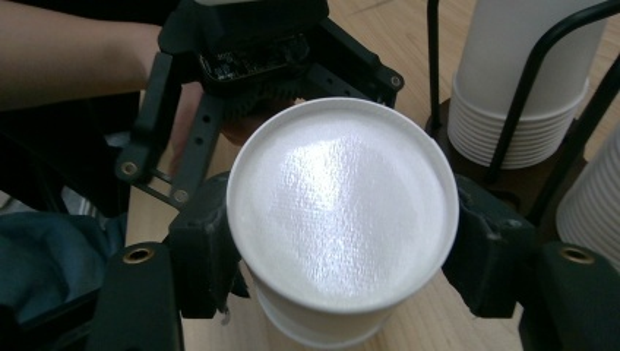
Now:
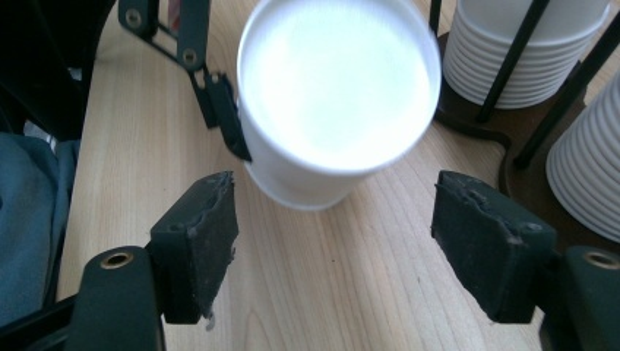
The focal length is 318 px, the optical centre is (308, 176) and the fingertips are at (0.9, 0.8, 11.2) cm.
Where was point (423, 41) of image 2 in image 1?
[427, 148]
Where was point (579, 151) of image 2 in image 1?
[586, 211]
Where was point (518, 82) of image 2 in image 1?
[518, 148]
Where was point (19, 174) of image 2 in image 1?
[80, 258]
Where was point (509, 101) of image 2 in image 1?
[513, 163]
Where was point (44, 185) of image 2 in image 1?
[99, 263]
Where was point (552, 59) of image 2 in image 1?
[545, 128]
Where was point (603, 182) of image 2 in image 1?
[606, 241]
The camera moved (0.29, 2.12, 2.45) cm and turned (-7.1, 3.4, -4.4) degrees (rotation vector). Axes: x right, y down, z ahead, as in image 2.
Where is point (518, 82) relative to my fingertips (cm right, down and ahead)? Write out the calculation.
In image 1: (518, 148)
Lens distortion: small
Corrected for the turn = (518, 148) rotated by (7.1, -3.4, 4.4) degrees = (498, 125)
Disparity in y = 125 - 82 = 43 px
Pixels from centre = 125 - 176 = -51 px
Depth = (focal length * move down - pixels from centre * move ahead) / disparity = (318 * 2.12 - (-51) * 2.45) / 43 = (674.16 - (-124.95)) / 43 = 799.11 / 43 = 18.6 cm
Right of the camera = (x - centre x) * depth / focal length = (518 - 308) * 18.6 / 318 = 12.3 cm
Down from the camera = (y - centre y) * depth / focal length = (82 - 176) * 18.6 / 318 = -5.5 cm
Offset = (right, down, depth) - fingertips = (12.3, -5.5, 18.6) - (0.9, 0.8, 11.2) = (11.4, -6.3, 7.4) cm
If I closed now, would that point be between the fingertips? no
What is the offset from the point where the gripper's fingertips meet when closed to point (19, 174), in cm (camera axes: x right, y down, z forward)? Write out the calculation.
In image 1: (80, 258)
Lens distortion: small
Corrected for the turn = (80, 258) rotated by (7.1, -3.4, 4.4) degrees = (51, 201)
Disparity in x = 51 - 19 = 32 px
Pixels from centre = 51 - 308 = -257 px
Depth = (focal length * move right - pixels from centre * move ahead) / disparity = (318 * 0.29 - (-257) * 2.45) / 32 = (92.22 - (-629.65)) / 32 = 721.87 / 32 = 22.6 cm
Right of the camera ~ -20.7 cm
Down from the camera ~ -0.1 cm
Offset = (right, down, depth) - fingertips = (-20.7, -0.1, 22.6) - (0.9, 0.8, 11.2) = (-21.6, -0.9, 11.4) cm
If I closed now, would that point be between the fingertips? no
